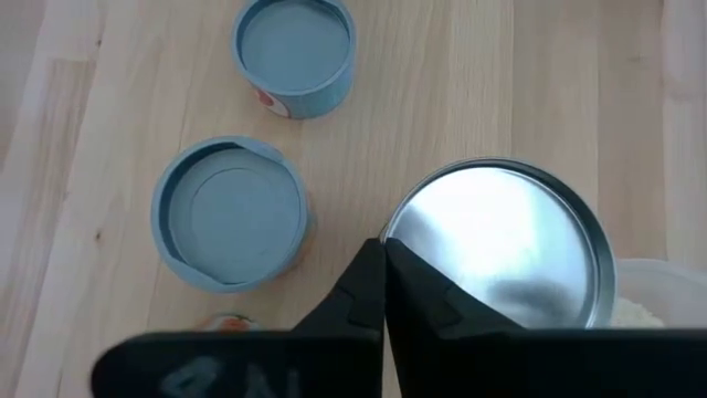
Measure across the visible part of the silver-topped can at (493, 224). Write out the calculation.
True size ≈ 7.6 cm
Opposite edges: (423, 180), (614, 299)
Size in the image = √((614 - 423)² + (299 - 180)²) = 225 px
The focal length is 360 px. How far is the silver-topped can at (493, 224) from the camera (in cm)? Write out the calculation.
Depth = focal length × true size / size in the image = 360 × 7.6 / 225 = 12.2 cm
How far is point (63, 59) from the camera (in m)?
0.264
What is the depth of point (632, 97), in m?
0.265
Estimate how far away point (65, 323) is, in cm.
23.4
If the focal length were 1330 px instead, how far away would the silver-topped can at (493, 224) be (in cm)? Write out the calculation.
Depth = focal length × true size / size in the image = 1330 × 7.6 / 225 = 44.9 cm
